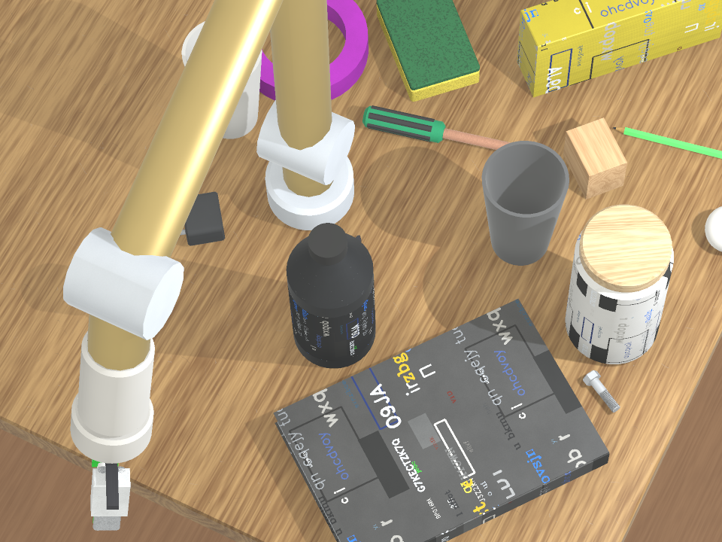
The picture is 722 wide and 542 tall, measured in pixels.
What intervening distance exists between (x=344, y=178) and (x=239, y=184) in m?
0.099

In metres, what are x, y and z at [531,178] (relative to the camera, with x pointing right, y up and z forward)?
(0.140, 0.077, 1.862)

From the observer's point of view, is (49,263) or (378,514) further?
(49,263)

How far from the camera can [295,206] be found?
188.3cm

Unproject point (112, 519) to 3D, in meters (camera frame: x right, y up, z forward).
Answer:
(-0.186, -0.186, 1.693)

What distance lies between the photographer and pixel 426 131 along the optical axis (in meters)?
1.933

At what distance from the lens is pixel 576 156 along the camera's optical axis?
1900 mm

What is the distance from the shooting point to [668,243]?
5.691 ft

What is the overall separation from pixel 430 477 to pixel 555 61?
0.384m

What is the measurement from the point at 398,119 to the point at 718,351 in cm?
106.9

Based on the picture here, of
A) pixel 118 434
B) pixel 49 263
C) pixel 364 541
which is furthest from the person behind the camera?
pixel 49 263

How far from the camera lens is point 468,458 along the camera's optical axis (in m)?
1.794

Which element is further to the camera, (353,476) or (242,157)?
(242,157)

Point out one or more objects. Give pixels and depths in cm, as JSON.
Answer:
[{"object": "screwdriver", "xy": [420, 128], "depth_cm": 193.2}, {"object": "block", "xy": [595, 158], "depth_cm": 189.0}]

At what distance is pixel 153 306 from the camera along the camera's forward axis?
1500 millimetres

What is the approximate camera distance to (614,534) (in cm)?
178.6

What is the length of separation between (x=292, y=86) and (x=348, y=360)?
0.247 m

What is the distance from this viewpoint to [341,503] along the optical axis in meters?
1.779
